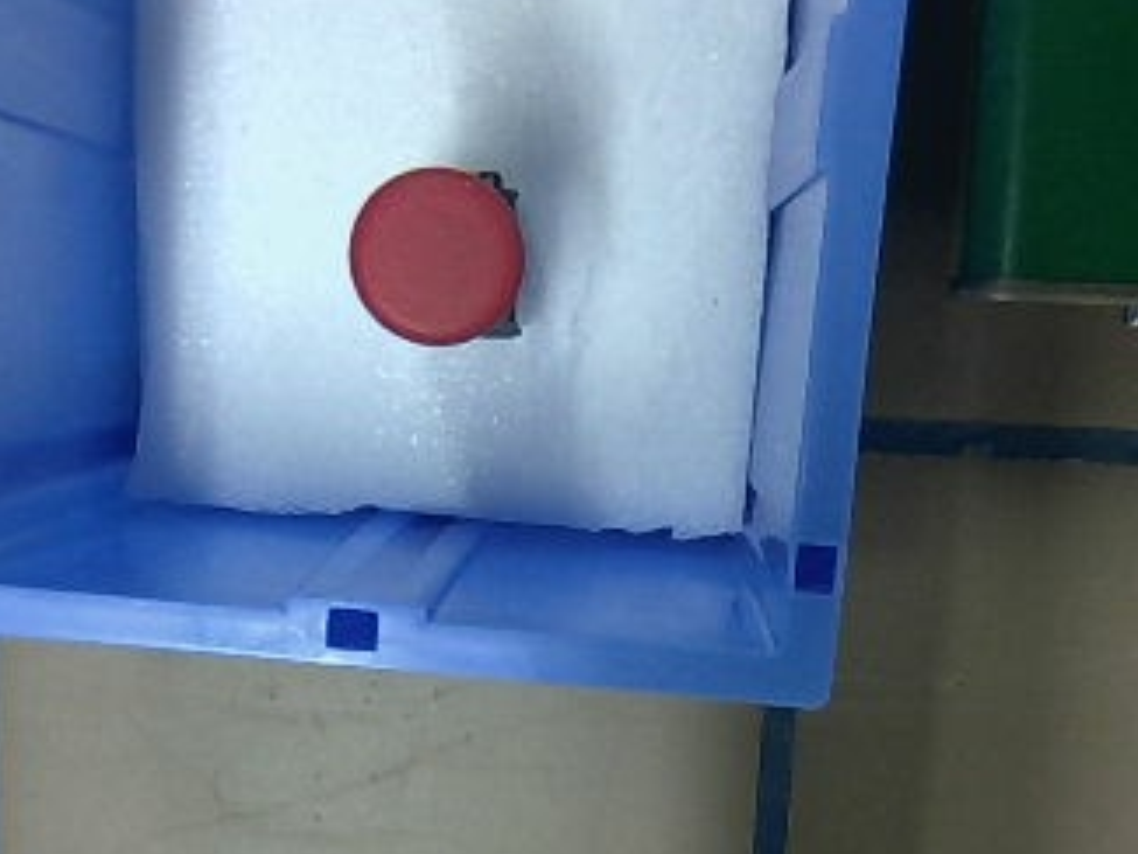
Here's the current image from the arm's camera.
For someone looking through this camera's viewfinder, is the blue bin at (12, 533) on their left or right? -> left
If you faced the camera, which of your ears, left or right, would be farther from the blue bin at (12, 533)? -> left
